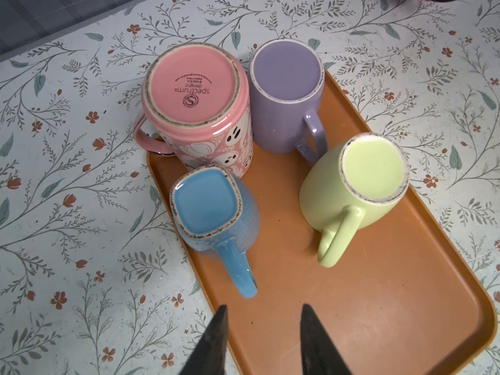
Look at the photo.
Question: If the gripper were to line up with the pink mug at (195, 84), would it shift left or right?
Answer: left

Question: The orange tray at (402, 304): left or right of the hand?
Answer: right

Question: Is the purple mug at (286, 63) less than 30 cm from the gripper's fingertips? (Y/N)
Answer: Y

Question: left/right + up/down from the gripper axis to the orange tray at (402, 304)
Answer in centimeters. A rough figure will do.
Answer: 16 cm right, 13 cm down

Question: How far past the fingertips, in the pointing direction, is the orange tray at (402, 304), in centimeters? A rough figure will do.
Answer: 10 cm

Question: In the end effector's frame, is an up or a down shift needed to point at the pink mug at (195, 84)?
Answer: up

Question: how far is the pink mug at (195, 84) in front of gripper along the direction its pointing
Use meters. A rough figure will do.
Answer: 0.13 m

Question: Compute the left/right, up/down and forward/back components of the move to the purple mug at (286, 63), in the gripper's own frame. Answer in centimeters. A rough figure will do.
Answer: 3 cm right, 10 cm up, 19 cm forward

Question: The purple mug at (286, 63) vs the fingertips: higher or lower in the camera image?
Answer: higher

